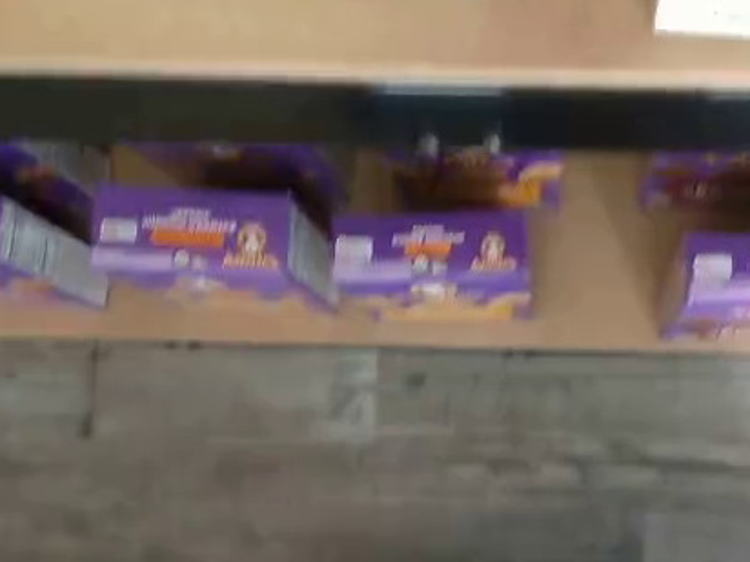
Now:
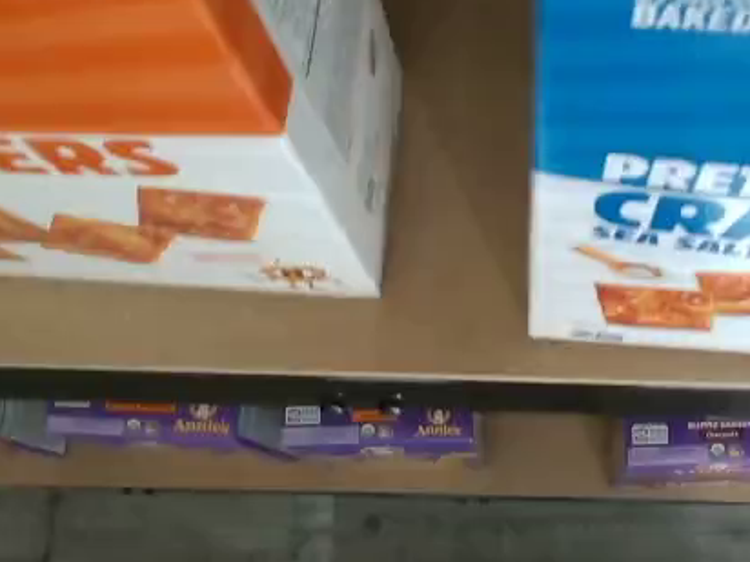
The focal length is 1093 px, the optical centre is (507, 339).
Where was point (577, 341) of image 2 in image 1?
[711, 33]
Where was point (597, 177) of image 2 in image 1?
out of view
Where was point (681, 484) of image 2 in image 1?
[736, 331]
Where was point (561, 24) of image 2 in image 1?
out of view
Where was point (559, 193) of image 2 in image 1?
out of view
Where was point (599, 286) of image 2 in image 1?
out of view
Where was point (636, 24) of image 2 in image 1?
out of view
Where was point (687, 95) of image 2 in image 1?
out of view
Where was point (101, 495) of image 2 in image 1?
[142, 352]
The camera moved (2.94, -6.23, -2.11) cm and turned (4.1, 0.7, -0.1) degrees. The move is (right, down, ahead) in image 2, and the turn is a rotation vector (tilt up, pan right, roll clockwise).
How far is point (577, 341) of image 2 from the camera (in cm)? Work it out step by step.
In image 1: (711, 33)
Lens distortion: small
With the camera's turn undone = (711, 33) rotated by (-4.1, -0.7, 0.1) degrees = (694, 117)
Shift in y = 117 - 341 = -224 px
Pixels from centre = 117 - 339 = -222 px
Depth = (focal length × move down - pixels from centre × move ahead) / shift = (1093 × (-6.23) - (-222) × (-2.11)) / (-224) = (-6809.39 - 468.42) / (-224) = -7277.81 / (-224) = 32.5 cm
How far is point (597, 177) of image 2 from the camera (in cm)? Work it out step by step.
In image 1: out of view, so can't triangulate
Depth by eye ≈ 19.6 cm
